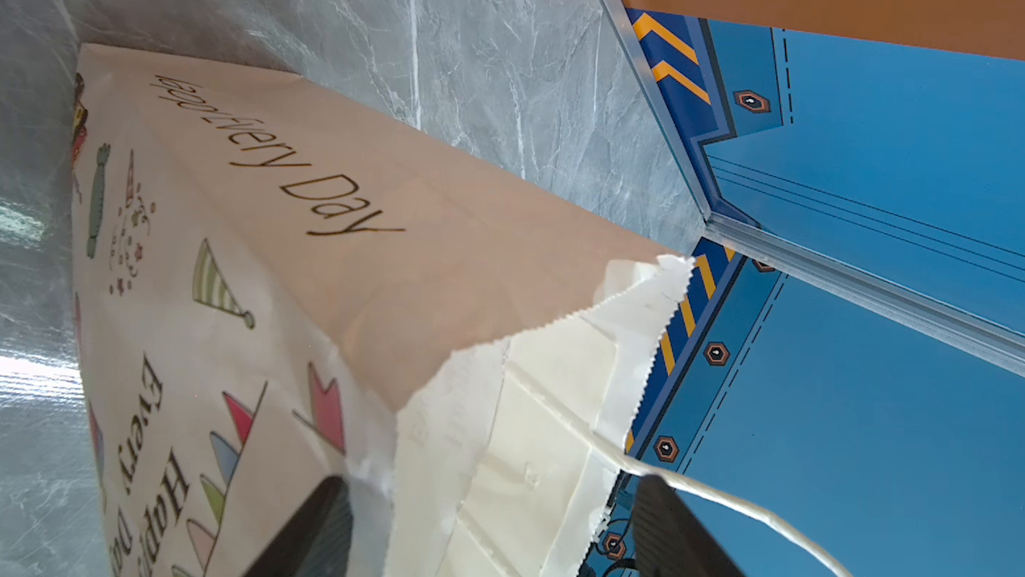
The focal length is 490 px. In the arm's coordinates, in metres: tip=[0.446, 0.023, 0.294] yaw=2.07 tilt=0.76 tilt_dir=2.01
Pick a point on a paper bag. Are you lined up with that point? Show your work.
Paper bag: at (239, 296)
Where the gripper would land, going straight down: (153, 134)
Gap right in the picture ~ -0.021 m (as if seen from straight overhead; perspective puts the point's pixel right of the landing spot)
Gap up in the picture ~ 0.020 m (as if seen from straight overhead; perspective puts the point's pixel below the landing spot)
Picture right, in the arm's axes = (cos(yaw), sin(yaw)) = (cos(2.07), sin(2.07)) = (-0.479, 0.878)
Picture up, in the arm's axes = (-sin(yaw), cos(yaw)) = (-0.878, -0.479)
Move = gap right * picture right + gap up * picture up = -0.021 * (-0.479, 0.878) + 0.020 * (-0.878, -0.479) = (-0.008, -0.028) m
Target = tip + move = (0.446, 0.023) + (-0.008, -0.028) = (0.438, -0.005) m
Length of the move = sqrt((-0.008)**2 + (-0.028)**2) = 0.029 m
Lined up (within 0.02 m)? 0.029 >= 0.02, so no
